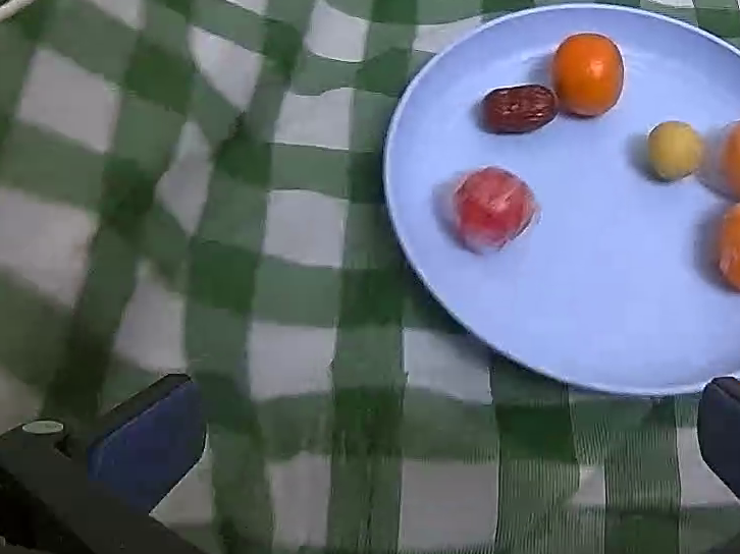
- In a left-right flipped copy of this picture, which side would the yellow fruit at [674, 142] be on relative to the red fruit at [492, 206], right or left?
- left
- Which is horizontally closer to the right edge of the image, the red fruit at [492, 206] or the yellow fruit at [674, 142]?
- the yellow fruit
